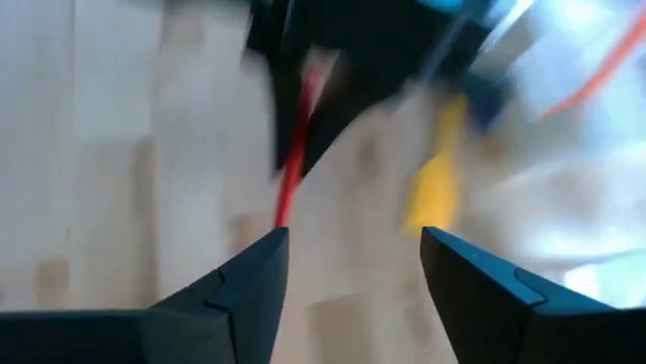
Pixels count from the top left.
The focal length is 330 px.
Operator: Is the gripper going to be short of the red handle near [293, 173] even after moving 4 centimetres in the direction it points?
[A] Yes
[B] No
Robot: [A]
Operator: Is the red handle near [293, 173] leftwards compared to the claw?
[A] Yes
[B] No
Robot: [A]
